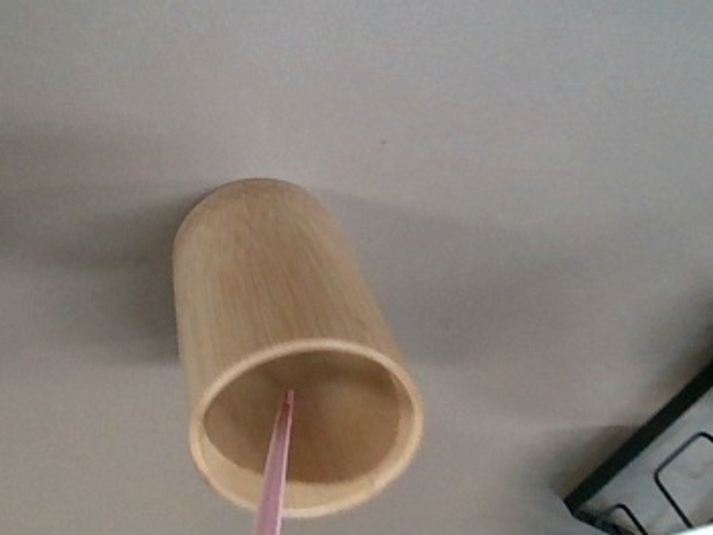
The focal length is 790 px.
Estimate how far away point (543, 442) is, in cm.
47.5
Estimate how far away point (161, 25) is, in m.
0.302
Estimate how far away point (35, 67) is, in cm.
30.3
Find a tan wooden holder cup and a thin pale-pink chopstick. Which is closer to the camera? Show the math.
Tan wooden holder cup: at (290, 343), depth ≈ 24.5 cm
Thin pale-pink chopstick: at (266, 515), depth ≈ 19.7 cm
Depths: 19.7 < 24.5
Answer: thin pale-pink chopstick
